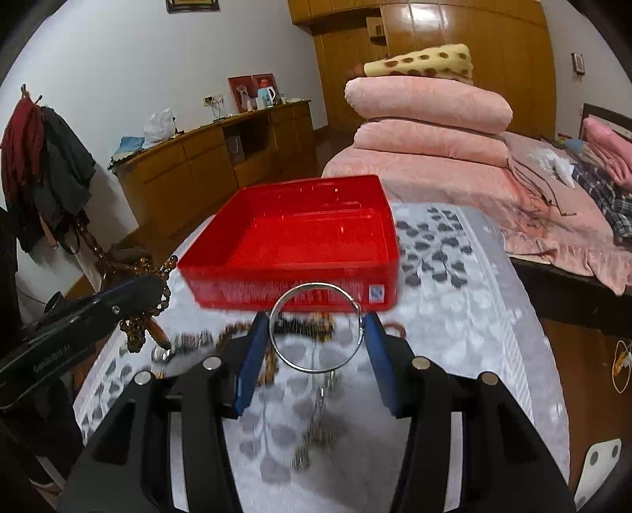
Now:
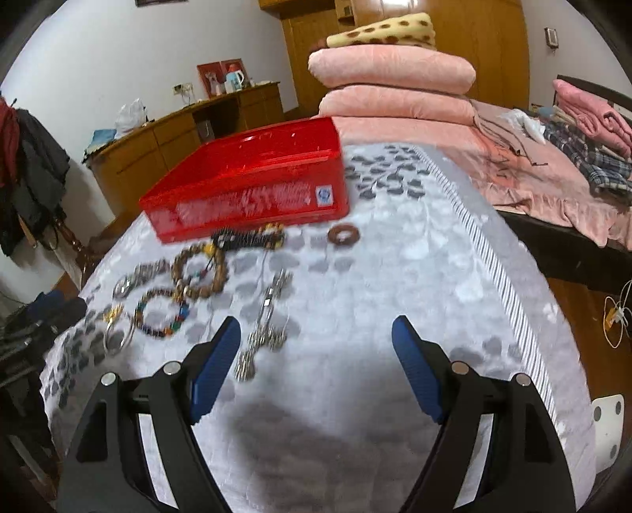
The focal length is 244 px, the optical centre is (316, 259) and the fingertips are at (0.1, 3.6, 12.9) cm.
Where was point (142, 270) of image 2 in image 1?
[183, 340]
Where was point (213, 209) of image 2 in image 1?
[260, 290]
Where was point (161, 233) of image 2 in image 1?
[201, 299]
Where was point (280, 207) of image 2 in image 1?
[331, 299]
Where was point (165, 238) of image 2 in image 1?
[205, 303]
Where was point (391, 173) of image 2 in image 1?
[436, 251]
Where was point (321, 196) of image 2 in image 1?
[373, 294]
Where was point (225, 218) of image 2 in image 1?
[272, 300]
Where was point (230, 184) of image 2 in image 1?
[281, 273]
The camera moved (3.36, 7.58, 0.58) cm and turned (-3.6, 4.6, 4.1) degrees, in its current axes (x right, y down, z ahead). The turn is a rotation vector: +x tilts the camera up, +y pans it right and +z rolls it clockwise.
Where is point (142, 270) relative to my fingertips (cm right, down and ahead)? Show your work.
Same point in image 1: (183, 340)
Lens distortion: too large to triangulate
Estimated depth ≈ 22.0 cm
Right of the camera ≈ -19.5 cm
Down from the camera ≈ 1.2 cm
From the fingertips = (right, down, depth) − fingertips = (-19.5, 1.2, 22.0) − (0.1, 3.6, 12.9) = (-19.6, -2.4, 9.1) cm
If I closed now, would that point be between the fingertips? no
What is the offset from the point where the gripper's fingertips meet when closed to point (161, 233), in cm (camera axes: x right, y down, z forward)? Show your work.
Same point in image 1: (201, 299)
Lens distortion: too large to triangulate
Estimated depth ≈ 26.0 cm
Right of the camera ≈ -19.5 cm
Down from the camera ≈ -3.3 cm
From the fingertips = (right, down, depth) − fingertips = (-19.5, -3.3, 26.0) − (0.1, 3.6, 12.9) = (-19.6, -6.9, 13.1) cm
If I closed now, would that point be between the fingertips? no
